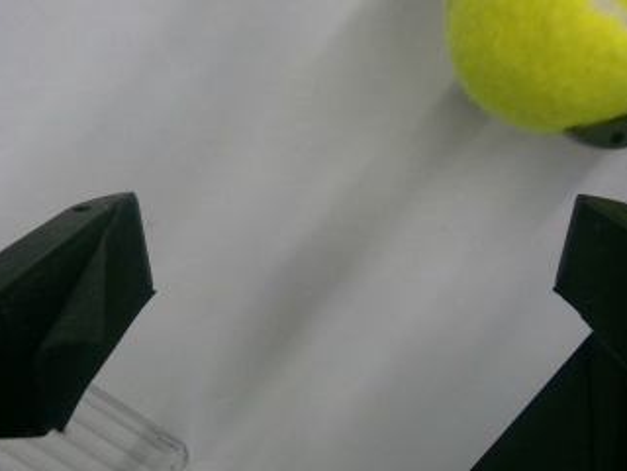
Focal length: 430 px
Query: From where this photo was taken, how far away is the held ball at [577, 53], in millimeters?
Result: The held ball at [577, 53] has a depth from the camera of 95 millimeters.
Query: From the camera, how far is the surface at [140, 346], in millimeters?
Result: The camera is separated from the surface at [140, 346] by 193 millimeters.
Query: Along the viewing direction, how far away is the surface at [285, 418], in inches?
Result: The surface at [285, 418] appears at a camera distance of 7.7 inches.
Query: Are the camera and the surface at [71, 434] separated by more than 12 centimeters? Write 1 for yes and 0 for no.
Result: 1
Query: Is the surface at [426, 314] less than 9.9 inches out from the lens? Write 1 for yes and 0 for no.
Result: 1
